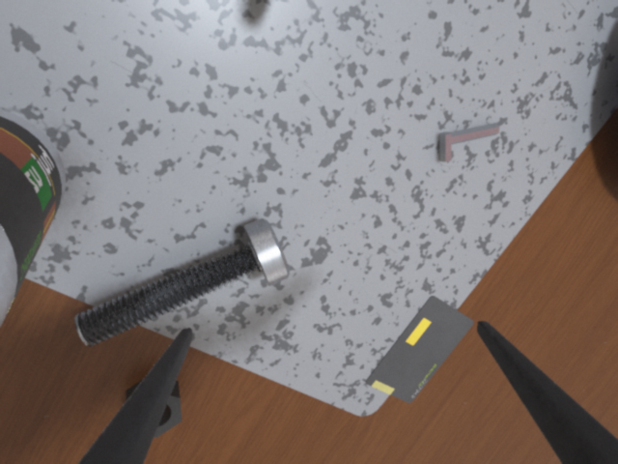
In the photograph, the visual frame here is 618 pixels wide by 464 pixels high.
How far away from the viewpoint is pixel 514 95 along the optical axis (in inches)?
12.18

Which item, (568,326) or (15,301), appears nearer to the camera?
(15,301)

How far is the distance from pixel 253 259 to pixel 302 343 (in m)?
0.094

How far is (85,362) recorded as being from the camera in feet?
0.927

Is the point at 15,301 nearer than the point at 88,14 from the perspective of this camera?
No

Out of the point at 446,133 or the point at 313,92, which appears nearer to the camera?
the point at 313,92

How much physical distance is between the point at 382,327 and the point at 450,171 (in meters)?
0.122

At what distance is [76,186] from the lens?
0.245 m

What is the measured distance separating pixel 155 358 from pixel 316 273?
0.115 metres

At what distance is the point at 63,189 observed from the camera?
0.235 metres

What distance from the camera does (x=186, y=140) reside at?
25.4cm

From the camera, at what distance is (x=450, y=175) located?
317 mm

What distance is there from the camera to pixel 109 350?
285 millimetres

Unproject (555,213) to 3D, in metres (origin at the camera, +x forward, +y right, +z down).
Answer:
(0.360, 0.190, -0.014)

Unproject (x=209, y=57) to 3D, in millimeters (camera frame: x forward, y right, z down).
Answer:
(242, -52, -90)

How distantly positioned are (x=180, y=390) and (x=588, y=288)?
0.345 metres

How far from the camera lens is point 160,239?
0.269 meters
